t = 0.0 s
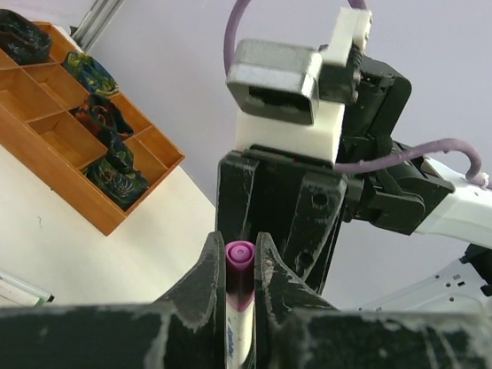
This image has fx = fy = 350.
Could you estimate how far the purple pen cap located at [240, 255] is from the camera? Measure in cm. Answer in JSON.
{"answer_cm": 12.3}
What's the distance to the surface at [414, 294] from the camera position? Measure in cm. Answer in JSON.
{"answer_cm": 45.5}
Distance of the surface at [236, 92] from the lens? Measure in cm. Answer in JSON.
{"answer_cm": 17.2}
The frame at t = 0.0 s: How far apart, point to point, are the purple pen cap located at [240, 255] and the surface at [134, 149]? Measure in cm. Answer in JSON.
{"answer_cm": 51.9}
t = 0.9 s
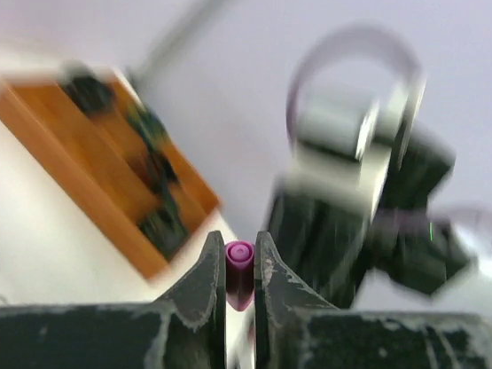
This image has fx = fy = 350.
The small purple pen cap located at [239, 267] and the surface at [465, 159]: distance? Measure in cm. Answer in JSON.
{"answer_cm": 70.5}
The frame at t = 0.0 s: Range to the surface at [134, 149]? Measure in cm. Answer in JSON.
{"answer_cm": 59.9}
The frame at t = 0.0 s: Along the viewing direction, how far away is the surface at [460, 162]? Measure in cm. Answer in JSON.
{"answer_cm": 67.5}
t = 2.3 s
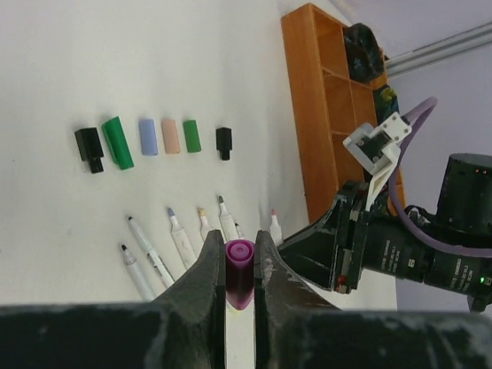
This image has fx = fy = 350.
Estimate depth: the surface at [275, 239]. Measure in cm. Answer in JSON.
{"answer_cm": 40.0}
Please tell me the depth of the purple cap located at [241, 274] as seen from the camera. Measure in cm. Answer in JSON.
{"answer_cm": 12.3}
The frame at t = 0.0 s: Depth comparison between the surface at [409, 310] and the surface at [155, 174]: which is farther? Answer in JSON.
{"answer": "surface at [155, 174]"}
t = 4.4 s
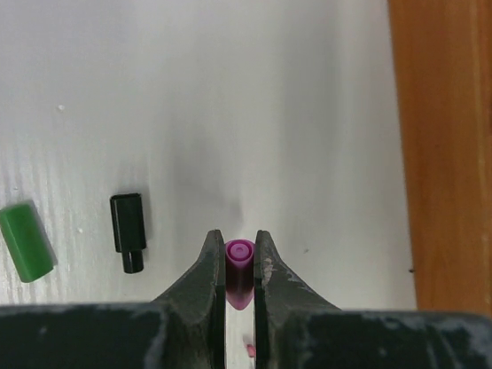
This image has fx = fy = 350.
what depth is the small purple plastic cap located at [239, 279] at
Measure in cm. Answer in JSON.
{"answer_cm": 12.7}
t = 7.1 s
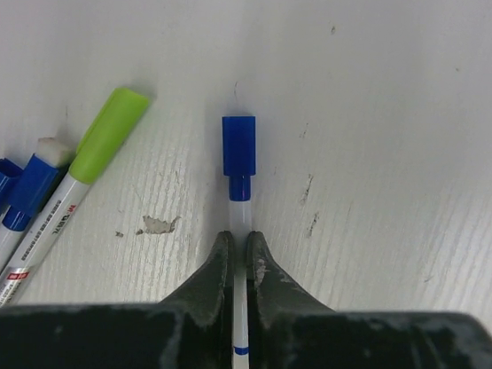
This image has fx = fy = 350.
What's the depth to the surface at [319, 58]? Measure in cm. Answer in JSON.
{"answer_cm": 13.8}
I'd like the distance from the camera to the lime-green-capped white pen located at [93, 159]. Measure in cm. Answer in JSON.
{"answer_cm": 13.5}
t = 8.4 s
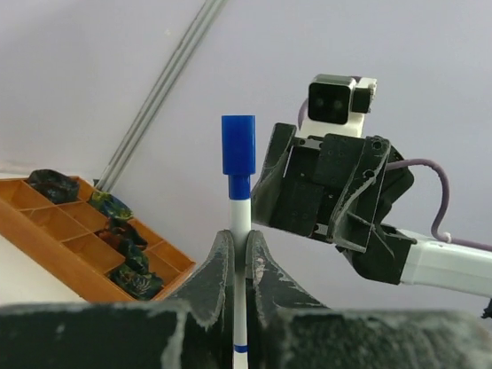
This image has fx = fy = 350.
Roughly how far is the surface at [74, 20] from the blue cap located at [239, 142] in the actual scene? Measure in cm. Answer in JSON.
{"answer_cm": 68.7}
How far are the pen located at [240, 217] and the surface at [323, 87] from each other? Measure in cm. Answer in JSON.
{"answer_cm": 23.5}
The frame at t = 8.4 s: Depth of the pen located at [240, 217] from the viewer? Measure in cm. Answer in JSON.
{"answer_cm": 13.8}
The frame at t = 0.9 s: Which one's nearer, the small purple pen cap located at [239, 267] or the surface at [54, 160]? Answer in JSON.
{"answer": "small purple pen cap located at [239, 267]"}
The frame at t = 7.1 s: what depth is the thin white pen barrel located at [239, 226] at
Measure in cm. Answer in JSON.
{"answer_cm": 14.1}
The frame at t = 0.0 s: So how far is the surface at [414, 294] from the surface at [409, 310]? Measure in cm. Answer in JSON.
{"answer_cm": 2.3}
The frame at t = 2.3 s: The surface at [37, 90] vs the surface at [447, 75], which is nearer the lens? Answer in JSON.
{"answer": "surface at [37, 90]"}
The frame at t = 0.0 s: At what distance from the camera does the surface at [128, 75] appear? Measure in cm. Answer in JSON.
{"answer_cm": 81.8}
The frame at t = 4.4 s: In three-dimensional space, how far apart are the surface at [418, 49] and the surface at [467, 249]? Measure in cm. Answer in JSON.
{"answer_cm": 9.9}
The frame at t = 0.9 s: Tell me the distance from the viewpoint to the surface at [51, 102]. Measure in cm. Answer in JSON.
{"answer_cm": 54.0}
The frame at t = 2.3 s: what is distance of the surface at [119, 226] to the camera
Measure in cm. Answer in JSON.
{"answer_cm": 27.0}
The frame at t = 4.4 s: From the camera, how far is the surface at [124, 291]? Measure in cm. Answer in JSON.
{"answer_cm": 15.7}
